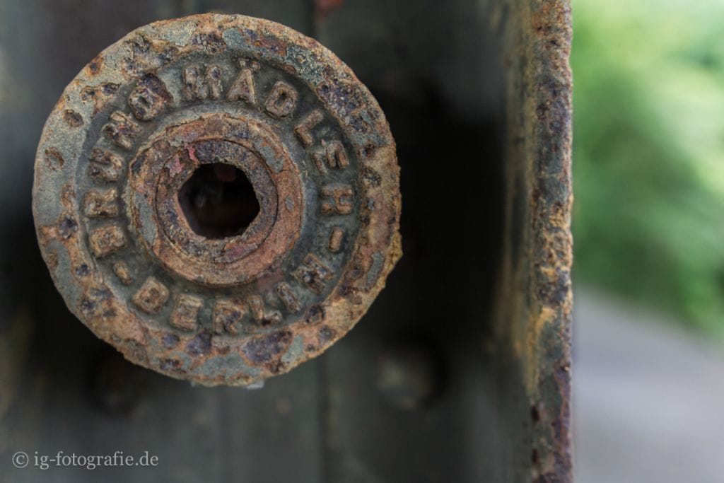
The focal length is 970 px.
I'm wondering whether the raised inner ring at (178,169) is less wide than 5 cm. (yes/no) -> yes
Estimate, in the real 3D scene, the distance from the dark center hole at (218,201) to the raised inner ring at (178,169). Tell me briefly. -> 2.0 cm
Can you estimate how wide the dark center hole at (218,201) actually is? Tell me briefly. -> roughly 1.3 cm
